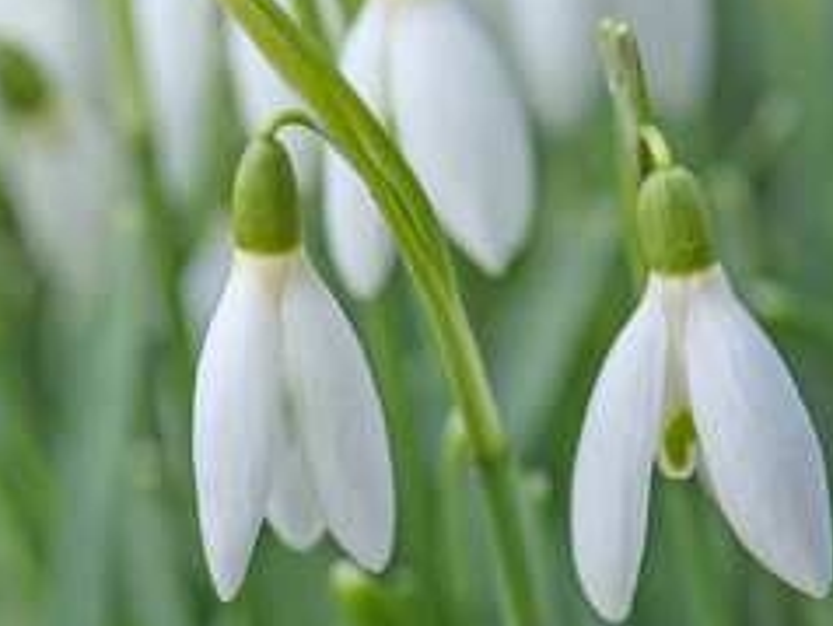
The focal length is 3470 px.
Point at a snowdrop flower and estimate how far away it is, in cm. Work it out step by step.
Pixel: (285, 396)
Edges: (260, 141), (299, 547)
Size in the image = √((299 − 260)² + (547 − 141)²) = 408 px
Actual size ≈ 2.1 cm
Depth = focal length × actual size / size in the image = 3470 × 2.1 / 408 = 17.9 cm
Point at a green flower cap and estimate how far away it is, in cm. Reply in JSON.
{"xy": [267, 201], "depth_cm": 18.4}
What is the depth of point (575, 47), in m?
0.236
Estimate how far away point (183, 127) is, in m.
0.249
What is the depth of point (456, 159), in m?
0.207
